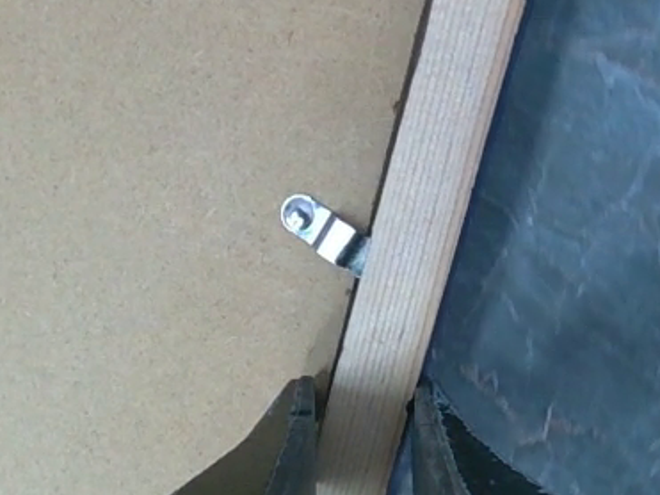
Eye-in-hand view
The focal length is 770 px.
For pixel (68, 292) and pixel (600, 27), how much farther from the camera is the first (cm)?
-> 3.0cm
Which is at a greater distance from the camera, pixel (297, 424) or pixel (104, 81)?
A: pixel (297, 424)
B: pixel (104, 81)
-> B
How far apart are pixel (292, 232) and pixel (297, 424) in real space, point to point?
A: 5.0cm
B: 2.7cm
-> A
I want to know how far pixel (239, 82) is from pixel (68, 292).
A: 3.6cm
B: 2.2cm
C: 6.0cm
D: 1.3cm
-> C
